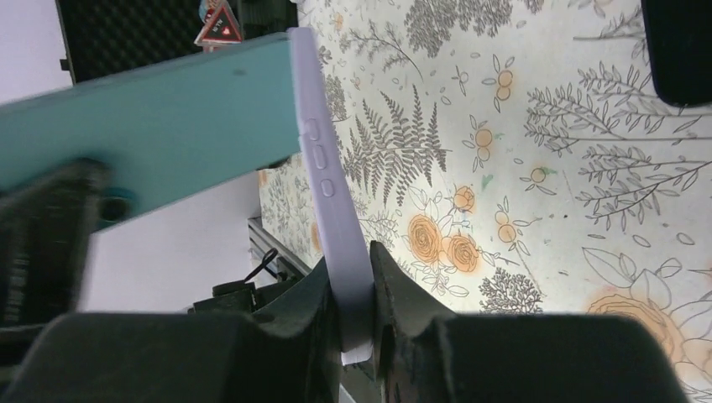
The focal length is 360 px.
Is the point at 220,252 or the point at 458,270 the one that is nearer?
the point at 458,270

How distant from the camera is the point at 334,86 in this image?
1.239 feet

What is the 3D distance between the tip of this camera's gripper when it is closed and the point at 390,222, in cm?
18.0

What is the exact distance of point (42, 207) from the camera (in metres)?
0.149

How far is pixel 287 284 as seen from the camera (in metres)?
0.532

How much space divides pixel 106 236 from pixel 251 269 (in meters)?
0.291

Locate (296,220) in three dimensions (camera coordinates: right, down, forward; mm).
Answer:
(-92, 22, 536)

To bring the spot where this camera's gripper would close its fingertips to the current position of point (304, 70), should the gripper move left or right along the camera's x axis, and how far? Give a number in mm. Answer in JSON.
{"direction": "left", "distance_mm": 23}

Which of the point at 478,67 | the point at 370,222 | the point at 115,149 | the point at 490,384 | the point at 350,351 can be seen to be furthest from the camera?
the point at 370,222

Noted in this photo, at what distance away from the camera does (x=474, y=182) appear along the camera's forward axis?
23.7 cm

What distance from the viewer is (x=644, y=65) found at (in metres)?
0.150

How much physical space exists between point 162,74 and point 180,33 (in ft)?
1.809

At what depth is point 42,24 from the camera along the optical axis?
22.06 inches

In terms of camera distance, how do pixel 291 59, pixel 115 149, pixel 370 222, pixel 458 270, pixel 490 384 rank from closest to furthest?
pixel 490 384 < pixel 115 149 < pixel 291 59 < pixel 458 270 < pixel 370 222

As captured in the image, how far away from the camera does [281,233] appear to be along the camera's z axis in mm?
605

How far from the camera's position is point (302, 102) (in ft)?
0.463

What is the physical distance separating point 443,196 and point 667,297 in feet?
0.456

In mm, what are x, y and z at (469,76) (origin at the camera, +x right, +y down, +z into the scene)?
(69, -81, 228)

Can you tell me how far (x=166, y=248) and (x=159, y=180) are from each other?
63.1 centimetres

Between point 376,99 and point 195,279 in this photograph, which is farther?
point 195,279

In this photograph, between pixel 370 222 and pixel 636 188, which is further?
pixel 370 222

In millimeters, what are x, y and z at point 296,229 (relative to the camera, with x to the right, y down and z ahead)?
(-93, 36, 543)

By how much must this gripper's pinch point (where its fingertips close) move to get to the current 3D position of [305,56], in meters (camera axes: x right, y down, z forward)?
(-0.023, -0.085, 0.012)

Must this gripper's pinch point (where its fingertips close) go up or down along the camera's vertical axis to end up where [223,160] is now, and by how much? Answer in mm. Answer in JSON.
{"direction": "up", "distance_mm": 41}

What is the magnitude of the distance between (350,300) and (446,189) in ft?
0.588

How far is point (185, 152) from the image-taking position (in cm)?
17.4

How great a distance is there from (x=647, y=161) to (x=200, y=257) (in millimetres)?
774
